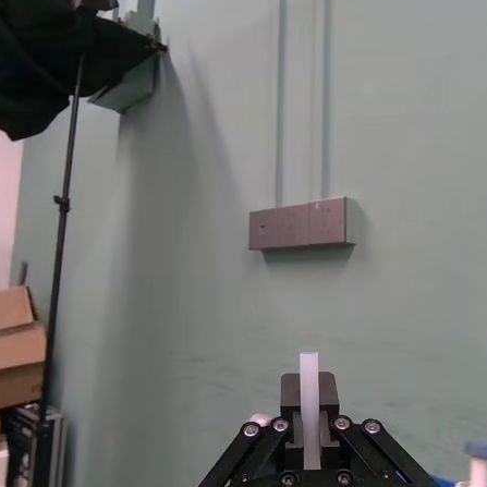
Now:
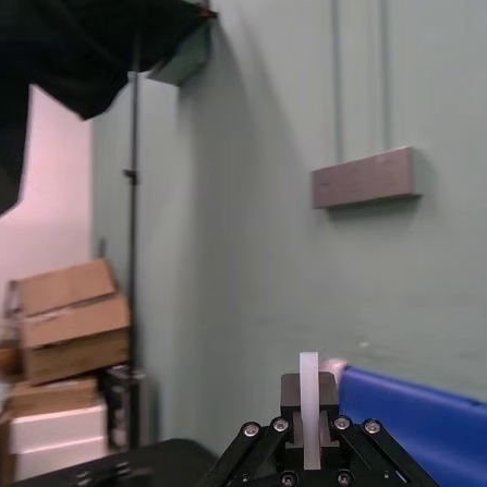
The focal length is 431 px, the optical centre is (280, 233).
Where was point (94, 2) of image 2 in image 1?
[36, 23]
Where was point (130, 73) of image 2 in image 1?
[71, 97]
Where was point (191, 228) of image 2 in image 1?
[123, 259]
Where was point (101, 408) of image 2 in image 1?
[6, 453]
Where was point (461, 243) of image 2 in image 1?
[389, 293]
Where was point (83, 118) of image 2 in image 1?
[13, 138]
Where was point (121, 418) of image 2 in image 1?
[26, 466]
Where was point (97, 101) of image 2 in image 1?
[31, 122]
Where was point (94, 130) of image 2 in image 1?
[26, 148]
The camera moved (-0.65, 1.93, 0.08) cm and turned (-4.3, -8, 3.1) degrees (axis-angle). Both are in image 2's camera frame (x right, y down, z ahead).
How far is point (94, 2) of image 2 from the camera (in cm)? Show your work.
In image 1: (36, 23)
Lens distortion: small
Corrected for the turn = (36, 23) rotated by (4.3, 8, -3.1) degrees = (92, 9)
Shift in y = 9 - 2 = 7 px, too small to triangulate
Depth ≈ 105.3 cm
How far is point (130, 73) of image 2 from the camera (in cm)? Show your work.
In image 1: (71, 97)
Lens distortion: small
Corrected for the turn = (71, 97) rotated by (4.3, 8, -3.1) degrees = (129, 79)
Shift in y = 79 - 73 = 6 px, too small to triangulate
Depth ≈ 125.5 cm
